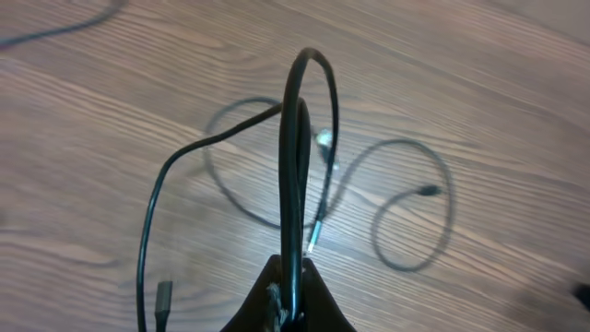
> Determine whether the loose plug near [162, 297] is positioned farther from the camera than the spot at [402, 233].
No
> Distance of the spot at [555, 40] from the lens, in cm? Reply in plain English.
From where the picture was taken, the spot at [555, 40] is about 48.8 cm away.
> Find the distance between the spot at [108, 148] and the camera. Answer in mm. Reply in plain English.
The spot at [108, 148] is at a depth of 332 mm.
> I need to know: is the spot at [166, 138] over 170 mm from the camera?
Yes
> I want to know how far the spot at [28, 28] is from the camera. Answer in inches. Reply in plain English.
Looking through the camera, the spot at [28, 28] is about 13.6 in away.
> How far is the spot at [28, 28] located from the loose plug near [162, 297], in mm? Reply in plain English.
Between the spot at [28, 28] and the loose plug near [162, 297], the distance is 345 mm.
